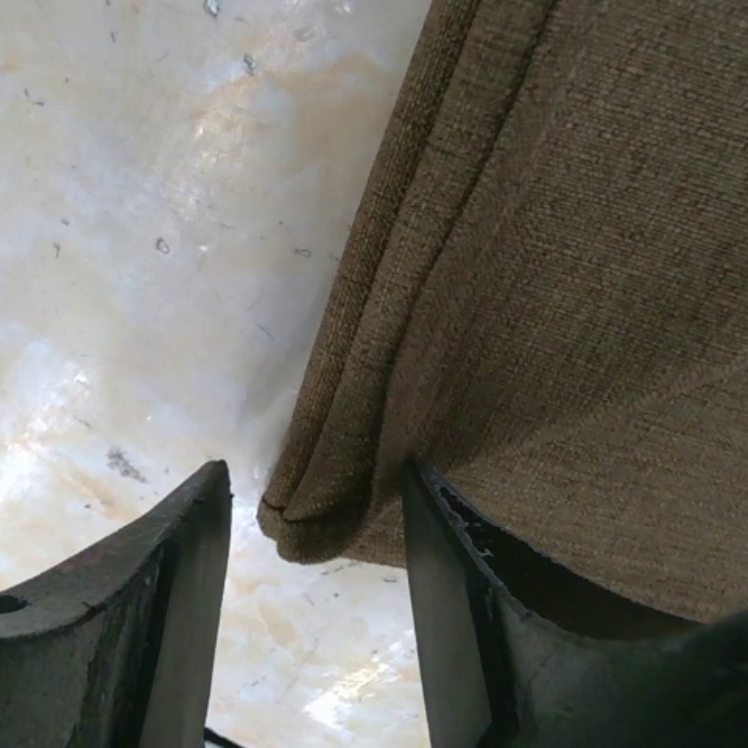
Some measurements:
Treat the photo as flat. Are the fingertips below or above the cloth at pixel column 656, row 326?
Below
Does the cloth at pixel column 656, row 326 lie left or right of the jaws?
Right
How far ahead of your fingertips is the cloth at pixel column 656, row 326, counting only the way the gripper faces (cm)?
1.0 cm
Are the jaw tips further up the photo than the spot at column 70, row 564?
Yes
